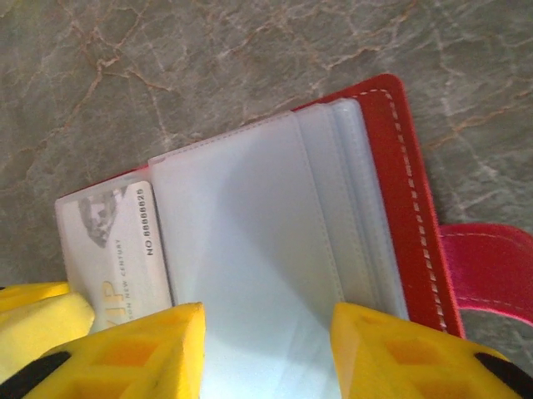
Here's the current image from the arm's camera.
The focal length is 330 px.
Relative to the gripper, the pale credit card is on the left.
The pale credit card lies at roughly 128 mm from the camera.
